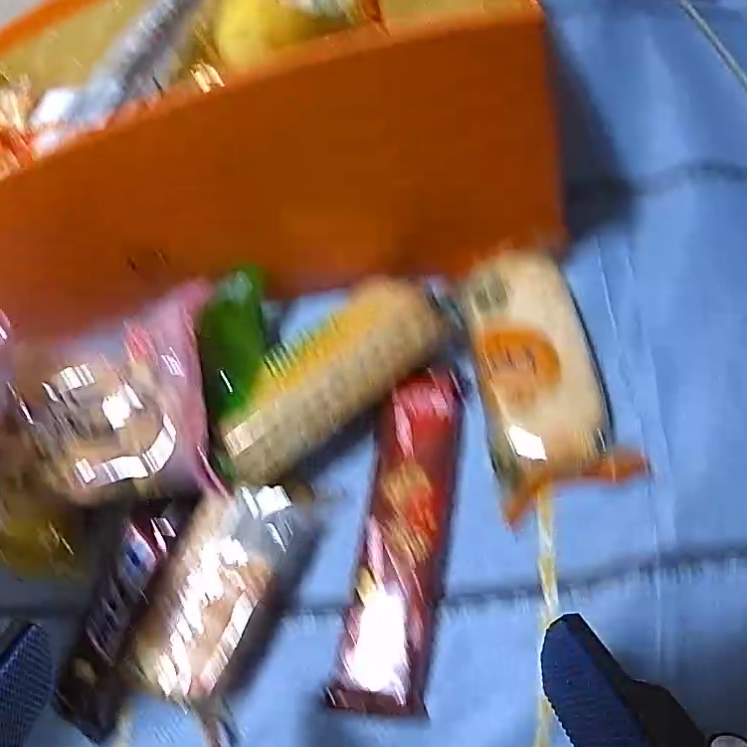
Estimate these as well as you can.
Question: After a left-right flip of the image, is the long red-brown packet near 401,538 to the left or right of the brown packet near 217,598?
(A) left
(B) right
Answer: A

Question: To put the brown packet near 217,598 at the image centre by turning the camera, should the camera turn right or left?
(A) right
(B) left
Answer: B

